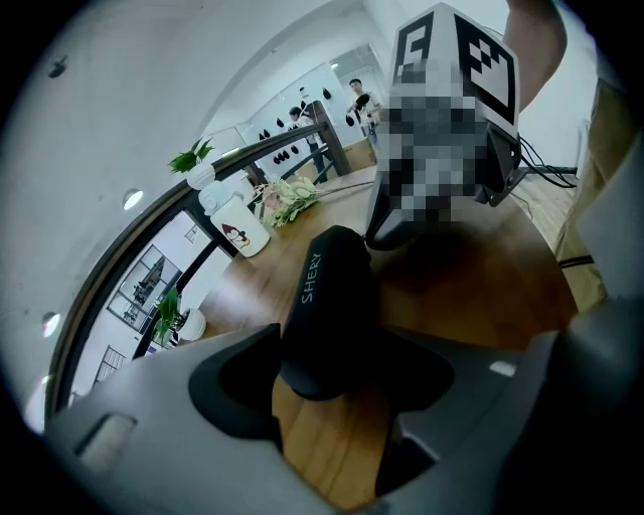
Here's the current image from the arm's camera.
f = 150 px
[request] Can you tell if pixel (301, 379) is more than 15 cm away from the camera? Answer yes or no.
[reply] No
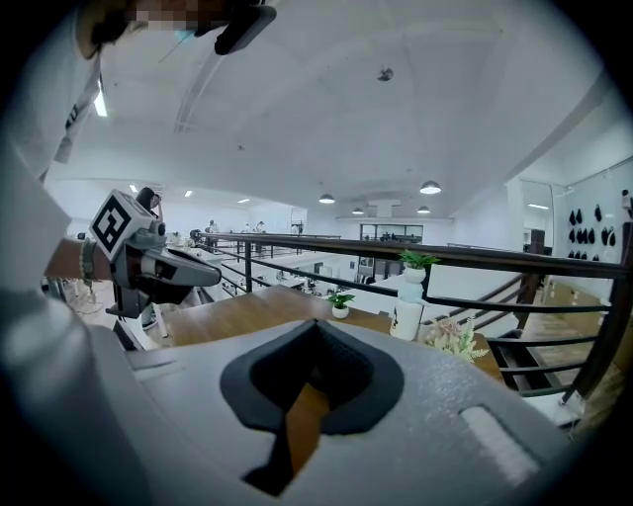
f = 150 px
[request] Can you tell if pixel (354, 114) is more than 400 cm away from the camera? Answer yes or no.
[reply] No
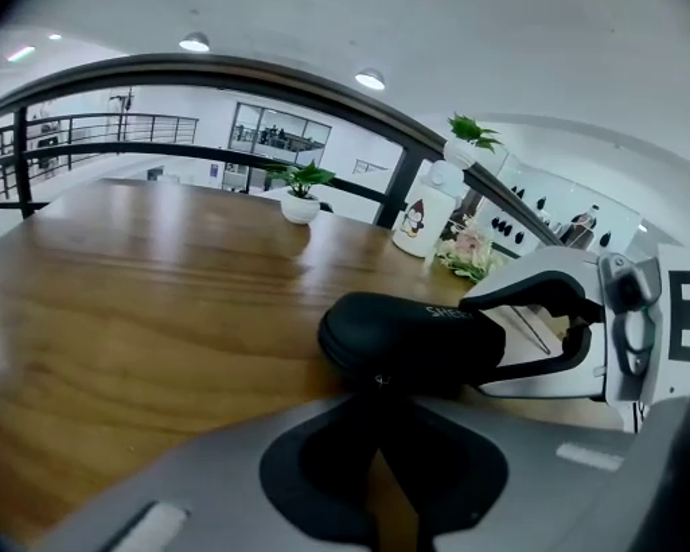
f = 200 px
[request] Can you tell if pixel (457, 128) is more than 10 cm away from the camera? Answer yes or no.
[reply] Yes
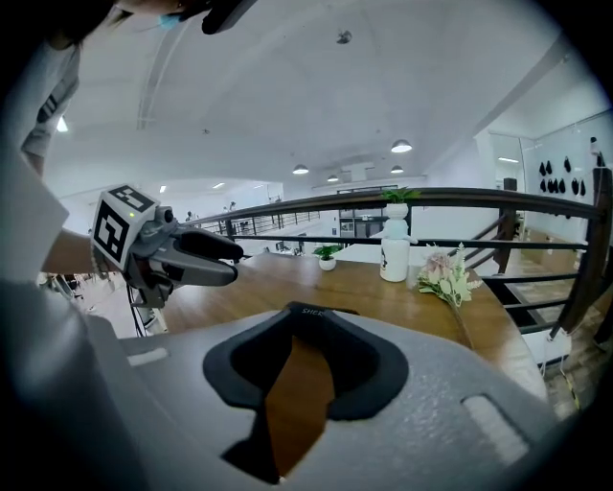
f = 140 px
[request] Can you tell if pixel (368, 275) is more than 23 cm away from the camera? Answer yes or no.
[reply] Yes
